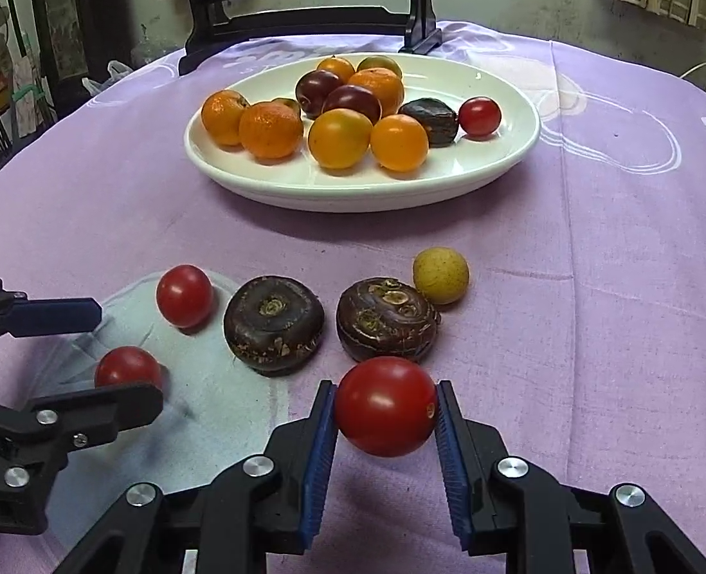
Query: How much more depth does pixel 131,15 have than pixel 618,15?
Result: about 20.3 inches
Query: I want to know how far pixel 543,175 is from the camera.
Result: about 9.4 inches
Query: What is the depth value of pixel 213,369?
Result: about 6.5 inches
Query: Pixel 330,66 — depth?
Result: about 12.1 inches
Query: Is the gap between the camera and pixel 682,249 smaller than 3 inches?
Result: no
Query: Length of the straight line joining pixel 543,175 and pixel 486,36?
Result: about 13.8 inches
